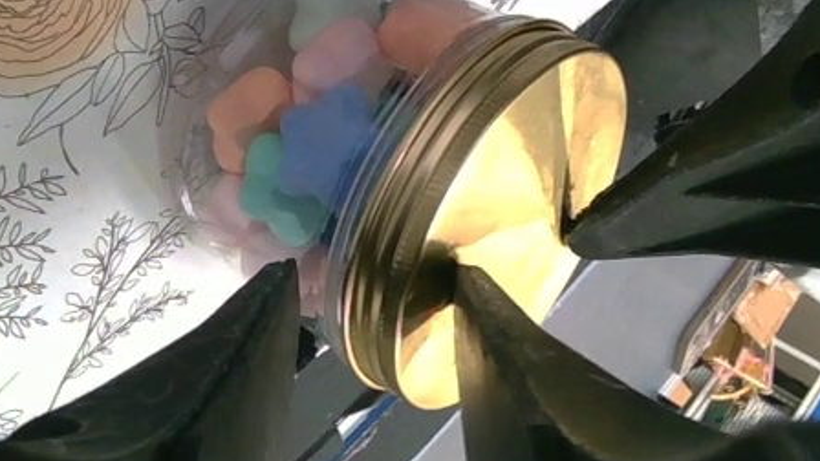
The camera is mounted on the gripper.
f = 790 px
Operator check: the gold lid left or right of TCP?
Right.
gripper axis vs the jar: inside 4.5 cm?
Yes.
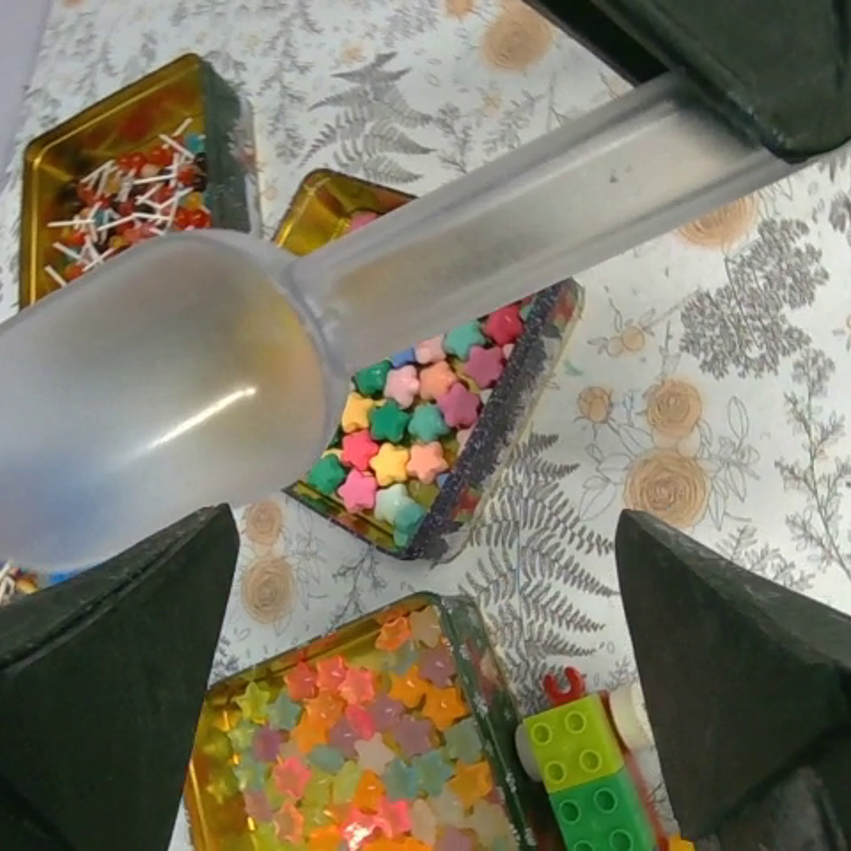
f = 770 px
Operator check: the translucent scoop left or right of TCP?
Left.
